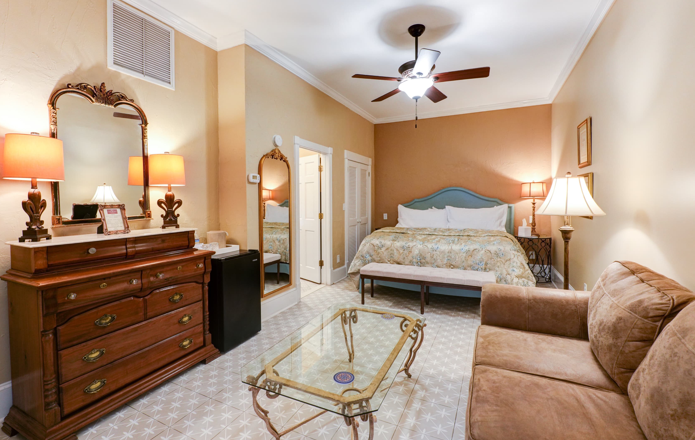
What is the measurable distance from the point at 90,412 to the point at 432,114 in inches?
232

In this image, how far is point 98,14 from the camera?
222 centimetres

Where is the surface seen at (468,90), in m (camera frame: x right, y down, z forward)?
(1.75, -1.89, 4.72)

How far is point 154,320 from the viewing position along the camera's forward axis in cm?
210

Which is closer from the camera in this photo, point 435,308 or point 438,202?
point 435,308

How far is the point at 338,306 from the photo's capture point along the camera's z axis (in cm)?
246

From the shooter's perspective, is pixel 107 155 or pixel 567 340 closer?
pixel 567 340

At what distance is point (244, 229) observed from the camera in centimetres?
312

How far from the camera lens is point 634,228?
2148 millimetres

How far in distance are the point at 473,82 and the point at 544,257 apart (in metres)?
2.86

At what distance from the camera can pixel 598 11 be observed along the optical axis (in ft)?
9.04

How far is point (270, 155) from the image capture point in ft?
11.1

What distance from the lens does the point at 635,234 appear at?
213 cm

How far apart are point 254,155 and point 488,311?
246 centimetres

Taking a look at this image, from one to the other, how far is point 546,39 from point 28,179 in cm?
444

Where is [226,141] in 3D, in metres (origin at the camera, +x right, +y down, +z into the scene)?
(-1.20, -0.78, 3.16)

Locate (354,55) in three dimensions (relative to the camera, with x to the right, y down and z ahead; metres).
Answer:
(0.07, -1.81, 3.53)

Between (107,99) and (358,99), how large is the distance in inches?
139

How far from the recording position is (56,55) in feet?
6.58

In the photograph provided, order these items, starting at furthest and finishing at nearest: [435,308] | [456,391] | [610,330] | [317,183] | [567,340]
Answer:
[317,183] → [435,308] → [456,391] → [567,340] → [610,330]

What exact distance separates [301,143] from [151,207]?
1.89m

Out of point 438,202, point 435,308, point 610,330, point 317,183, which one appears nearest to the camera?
point 610,330

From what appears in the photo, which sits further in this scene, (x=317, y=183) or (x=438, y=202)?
(x=438, y=202)
